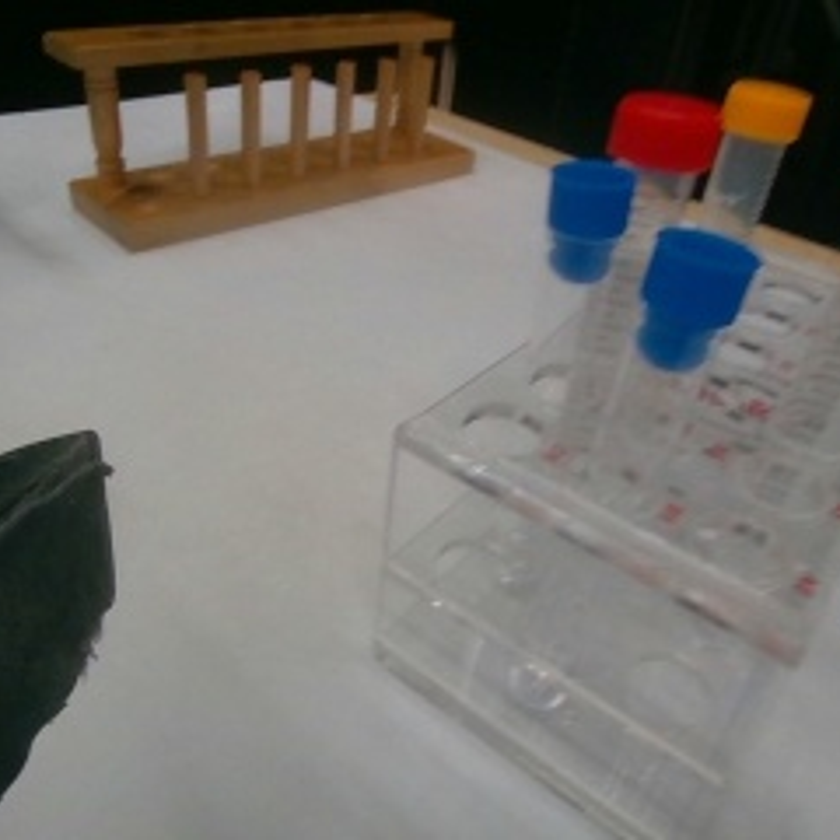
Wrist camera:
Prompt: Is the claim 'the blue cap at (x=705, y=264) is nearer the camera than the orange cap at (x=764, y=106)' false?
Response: no

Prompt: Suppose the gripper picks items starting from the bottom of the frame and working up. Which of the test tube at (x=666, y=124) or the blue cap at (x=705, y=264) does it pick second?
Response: the test tube

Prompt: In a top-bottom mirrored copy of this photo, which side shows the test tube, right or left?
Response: right

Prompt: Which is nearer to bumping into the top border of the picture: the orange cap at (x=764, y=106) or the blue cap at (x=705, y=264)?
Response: the orange cap

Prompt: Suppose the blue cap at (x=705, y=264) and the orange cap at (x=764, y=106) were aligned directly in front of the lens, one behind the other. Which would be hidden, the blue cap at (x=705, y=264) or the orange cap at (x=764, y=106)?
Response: the orange cap

